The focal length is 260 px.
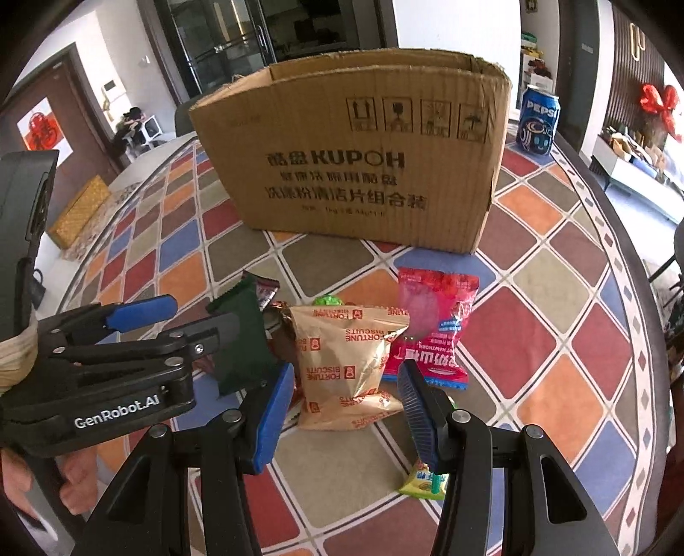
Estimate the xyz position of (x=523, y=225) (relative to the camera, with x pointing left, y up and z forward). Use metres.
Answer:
(-0.183, 0.072, 0.220)

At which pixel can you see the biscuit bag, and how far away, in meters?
(346, 355), 0.133 meters

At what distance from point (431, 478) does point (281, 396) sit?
0.100m

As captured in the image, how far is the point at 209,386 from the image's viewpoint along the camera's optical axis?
0.182 metres

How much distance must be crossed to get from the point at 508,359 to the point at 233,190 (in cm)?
27.0

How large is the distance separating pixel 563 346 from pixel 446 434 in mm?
161

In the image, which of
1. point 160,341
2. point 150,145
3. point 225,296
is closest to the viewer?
point 160,341

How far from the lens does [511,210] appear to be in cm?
23.3

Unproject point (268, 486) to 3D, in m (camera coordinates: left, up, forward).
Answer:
(0.052, -0.128, 0.136)

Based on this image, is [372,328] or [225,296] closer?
[372,328]

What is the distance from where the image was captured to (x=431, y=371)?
0.151 meters

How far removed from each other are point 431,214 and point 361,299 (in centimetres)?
8.4

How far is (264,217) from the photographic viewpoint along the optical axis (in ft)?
0.798

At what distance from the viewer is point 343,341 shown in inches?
5.38

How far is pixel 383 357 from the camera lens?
13.4 centimetres

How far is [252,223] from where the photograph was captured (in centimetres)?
25.9

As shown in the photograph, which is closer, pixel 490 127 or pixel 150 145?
pixel 490 127

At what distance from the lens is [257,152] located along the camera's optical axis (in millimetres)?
174
